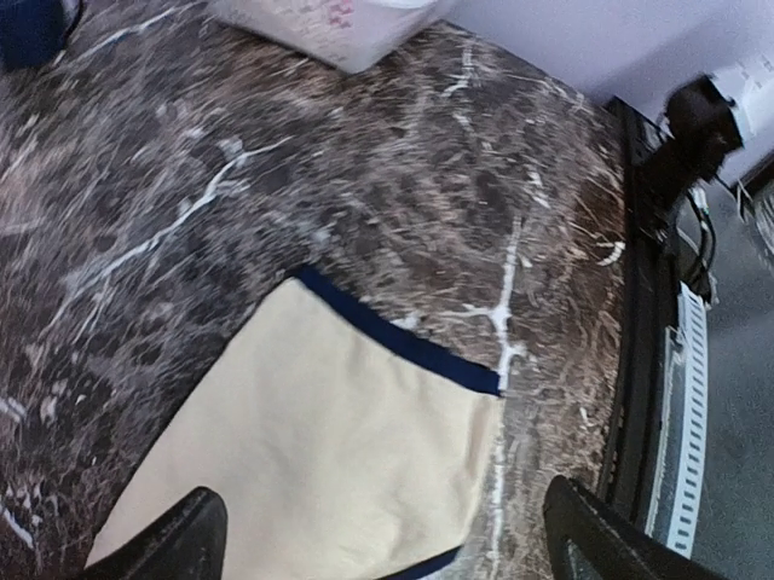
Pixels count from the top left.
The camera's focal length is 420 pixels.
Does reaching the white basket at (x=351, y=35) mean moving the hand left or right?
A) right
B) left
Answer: B
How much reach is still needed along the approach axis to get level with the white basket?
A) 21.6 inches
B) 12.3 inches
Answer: B
